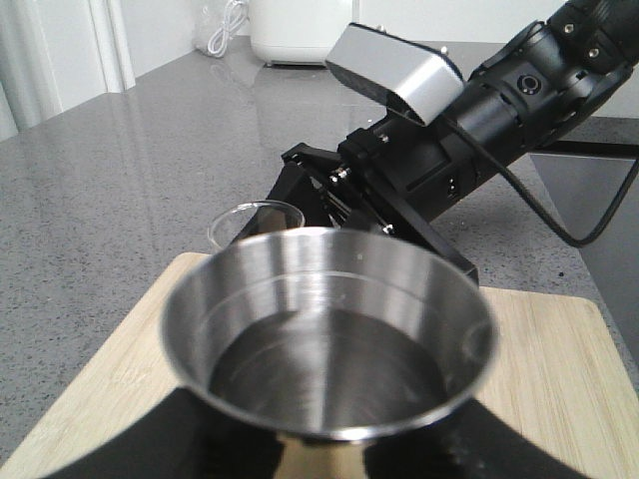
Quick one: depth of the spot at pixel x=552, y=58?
28.9 centimeters
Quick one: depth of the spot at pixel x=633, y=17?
26.9 centimeters
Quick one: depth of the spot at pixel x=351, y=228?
24.5 centimeters
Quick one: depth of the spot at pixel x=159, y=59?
95.9 centimeters
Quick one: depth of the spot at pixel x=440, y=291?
11.7 centimeters
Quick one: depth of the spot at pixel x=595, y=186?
76.4 centimeters
